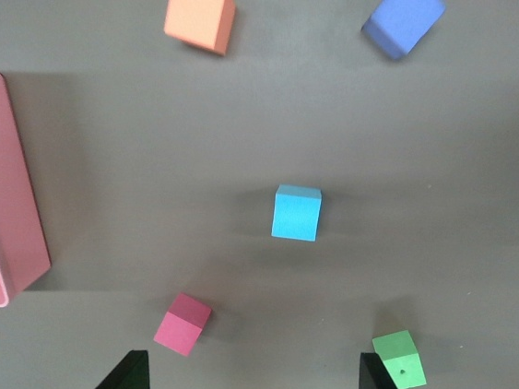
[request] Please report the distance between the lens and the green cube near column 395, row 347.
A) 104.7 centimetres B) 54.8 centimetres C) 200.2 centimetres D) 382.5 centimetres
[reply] B)
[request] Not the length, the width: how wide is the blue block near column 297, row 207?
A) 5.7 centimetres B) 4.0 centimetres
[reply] A)
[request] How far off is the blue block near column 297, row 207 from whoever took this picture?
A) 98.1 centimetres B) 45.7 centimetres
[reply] B)
